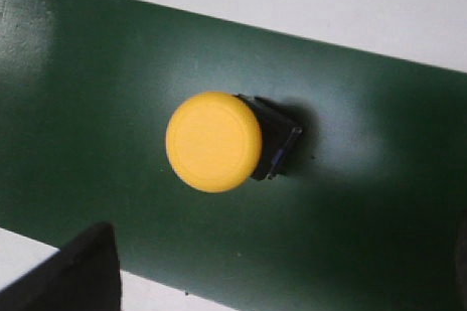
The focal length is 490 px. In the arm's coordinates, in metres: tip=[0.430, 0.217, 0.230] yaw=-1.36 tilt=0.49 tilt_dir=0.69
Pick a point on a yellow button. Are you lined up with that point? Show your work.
Yellow button: at (213, 134)
Going straight down, the gripper lands at: (360, 201)
Gap right in the image: about -0.044 m
Gap up in the image: about 0.032 m
Image right, in the arm's axes = (cos(yaw), sin(yaw)) = (cos(-1.36), sin(-1.36)) = (0.209, -0.978)
Image up, in the arm's axes = (-sin(yaw), cos(yaw)) = (0.978, 0.209)
Move = gap right * image right + gap up * image up = -0.044 * (0.209, -0.978) + 0.032 * (0.978, 0.209) = (0.022, 0.050) m
New position = tip + move = (0.430, 0.217) + (0.022, 0.050) = (0.452, 0.267) m
Distance to move = sqrt(0.022^2 + 0.050^2) = 0.055 m
Lined up (within 0.02 m)? 0.055 >= 0.02, so no
